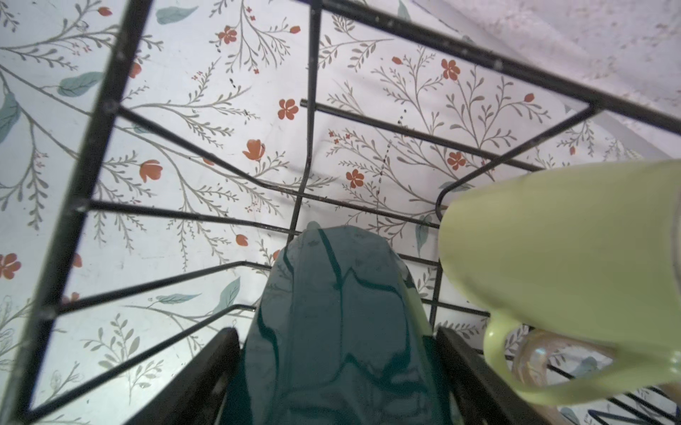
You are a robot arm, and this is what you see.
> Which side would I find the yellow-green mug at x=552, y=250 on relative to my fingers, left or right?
Right!
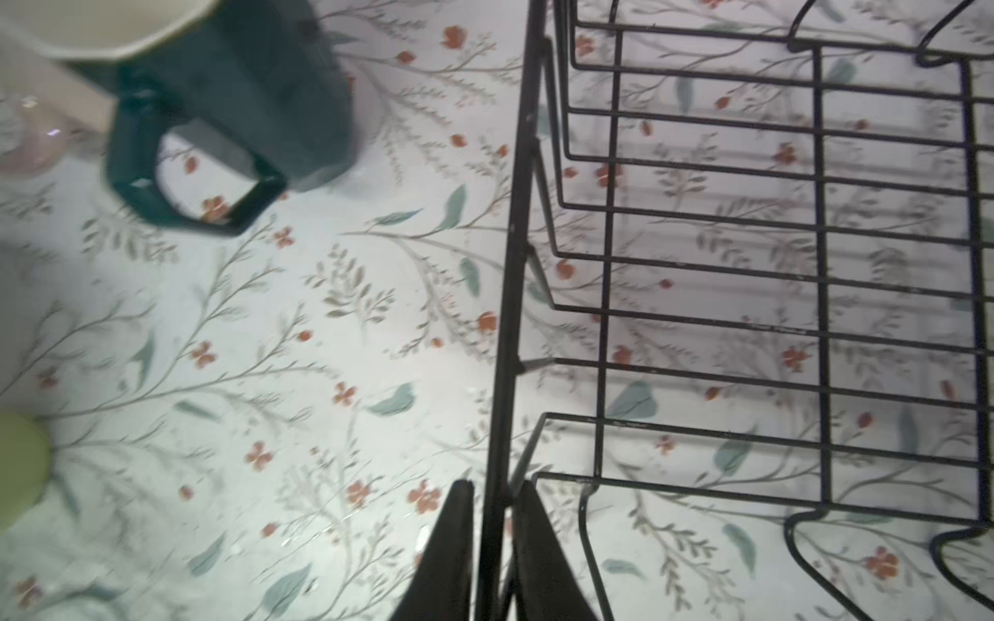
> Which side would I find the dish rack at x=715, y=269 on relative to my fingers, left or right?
Right!
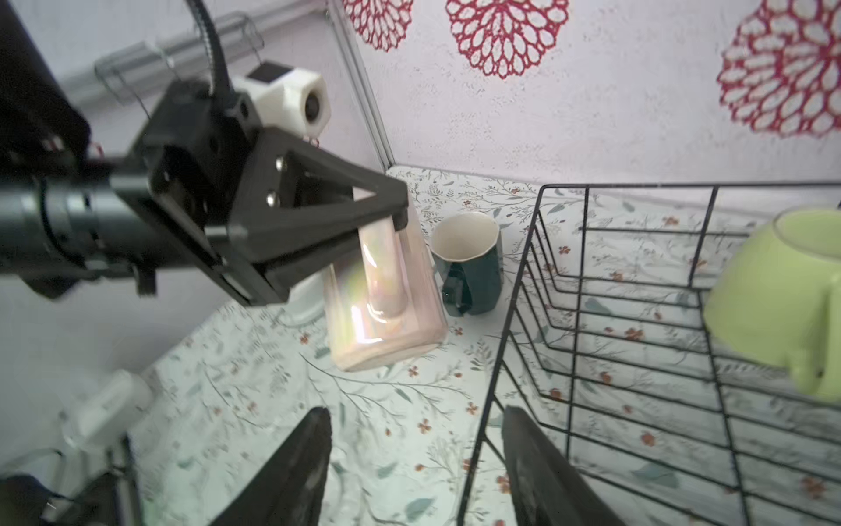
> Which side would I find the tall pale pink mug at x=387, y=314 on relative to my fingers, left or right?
Left!
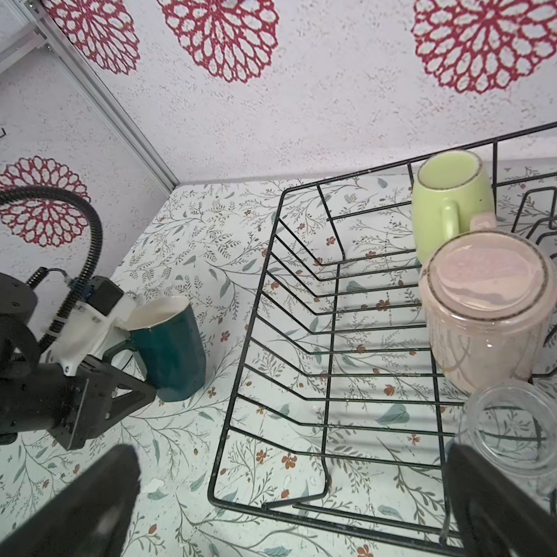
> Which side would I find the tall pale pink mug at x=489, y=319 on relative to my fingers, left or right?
Right!
